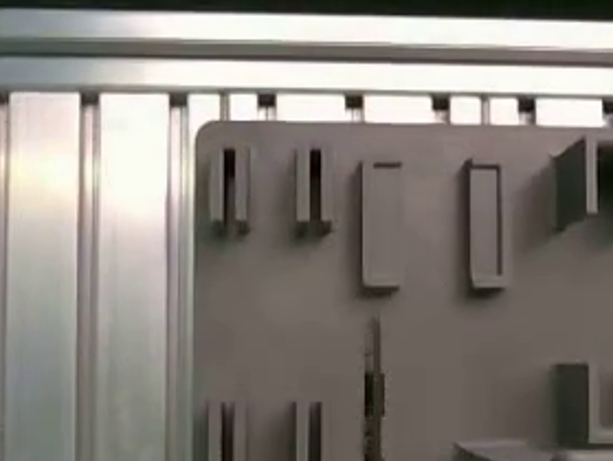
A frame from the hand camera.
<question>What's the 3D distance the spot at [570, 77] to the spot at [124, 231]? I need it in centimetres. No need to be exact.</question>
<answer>21 cm</answer>
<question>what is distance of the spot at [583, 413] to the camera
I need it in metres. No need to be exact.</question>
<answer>0.35 m</answer>
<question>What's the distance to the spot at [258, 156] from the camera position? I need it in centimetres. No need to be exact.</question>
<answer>39 cm</answer>
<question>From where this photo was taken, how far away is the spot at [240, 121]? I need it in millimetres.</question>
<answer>393 mm</answer>
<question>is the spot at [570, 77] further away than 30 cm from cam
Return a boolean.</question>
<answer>True</answer>
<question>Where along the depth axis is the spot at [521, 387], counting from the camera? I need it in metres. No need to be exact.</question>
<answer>0.38 m</answer>
